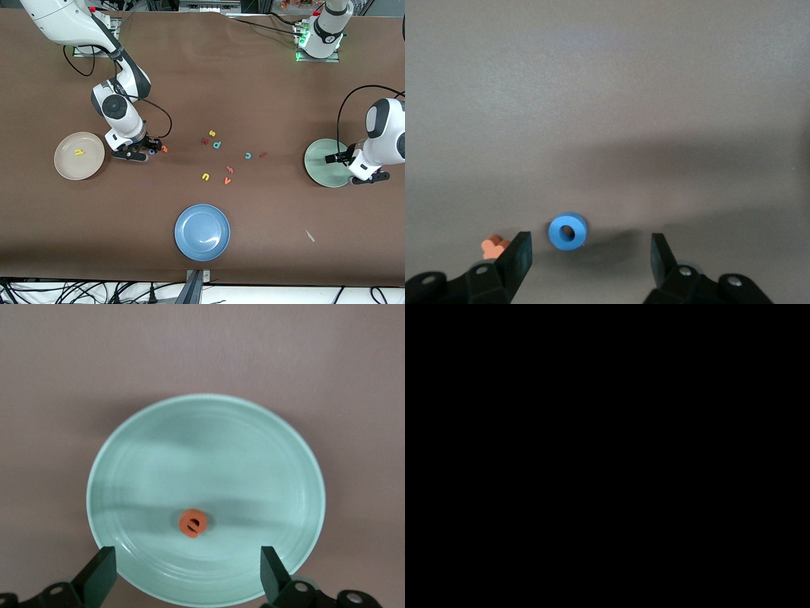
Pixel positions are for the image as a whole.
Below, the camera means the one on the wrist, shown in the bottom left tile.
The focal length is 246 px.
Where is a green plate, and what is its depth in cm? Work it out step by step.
Location: (127, 456)
Edge pixels: (86, 501), (325, 501)
Size in pixels = 325 - 86 = 239 px
Real size ~ 19.5 cm
Depth = focal length * real size / size in pixels = 246 * 19.5 / 239 = 20.1 cm
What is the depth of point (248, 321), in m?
0.185
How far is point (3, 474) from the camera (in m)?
0.222
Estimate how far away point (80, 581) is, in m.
0.114
